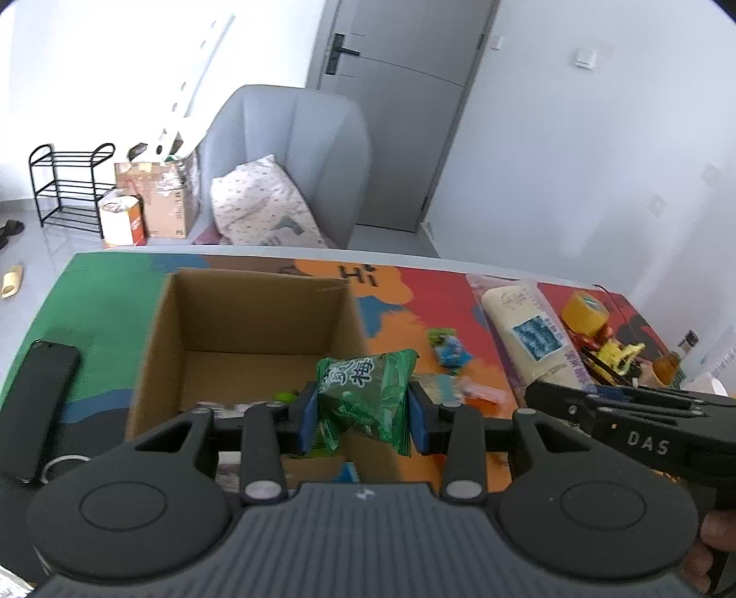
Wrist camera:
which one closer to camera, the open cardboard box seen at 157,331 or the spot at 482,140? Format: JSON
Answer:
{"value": "open cardboard box seen at 157,331"}
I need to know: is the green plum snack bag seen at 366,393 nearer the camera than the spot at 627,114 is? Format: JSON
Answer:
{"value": true}
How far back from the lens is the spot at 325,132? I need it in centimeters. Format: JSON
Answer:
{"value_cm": 88.0}
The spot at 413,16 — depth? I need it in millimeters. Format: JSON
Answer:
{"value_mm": 1262}
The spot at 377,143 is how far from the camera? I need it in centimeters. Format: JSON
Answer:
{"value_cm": 176.5}
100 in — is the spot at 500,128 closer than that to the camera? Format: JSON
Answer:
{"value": true}
